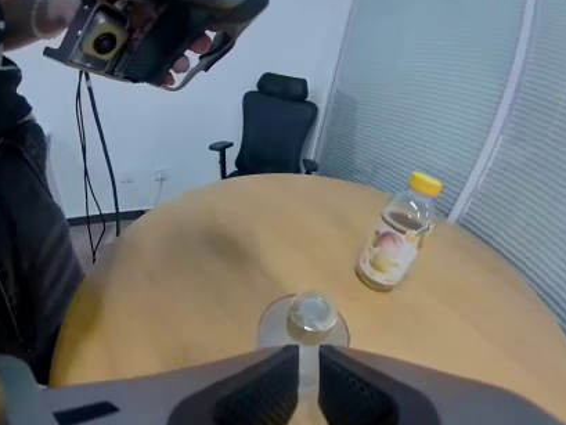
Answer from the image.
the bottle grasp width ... 0.062 m.
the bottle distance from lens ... 0.241 m.
